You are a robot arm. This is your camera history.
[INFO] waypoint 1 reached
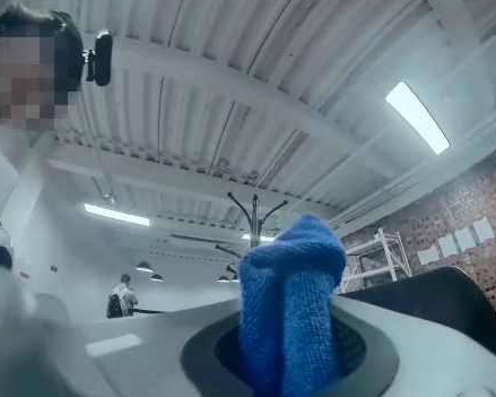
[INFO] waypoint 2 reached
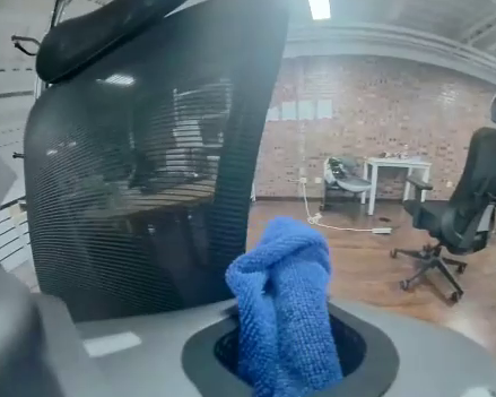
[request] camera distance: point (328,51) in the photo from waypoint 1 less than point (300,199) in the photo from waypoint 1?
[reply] yep
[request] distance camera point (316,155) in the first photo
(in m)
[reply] 2.20
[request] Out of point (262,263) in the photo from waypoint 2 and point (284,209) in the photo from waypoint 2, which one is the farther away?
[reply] point (284,209) in the photo from waypoint 2
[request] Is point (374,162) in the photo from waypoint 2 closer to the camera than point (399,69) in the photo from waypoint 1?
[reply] nope
